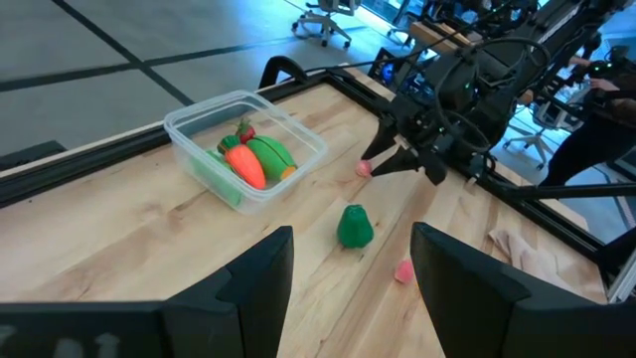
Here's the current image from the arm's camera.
To close up the packing gap between the gripper and the strawberry located at (245,132), which direction should the strawberry located at (245,132) be pushed, as seen from the camera, left or right? Answer in JSON.
Answer: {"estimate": "right"}
To approach the strawberry located at (245,132) from its side facing away from the gripper, should you come in from the left or right, in the camera's view? Answer in JSON.
Answer: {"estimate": "left"}
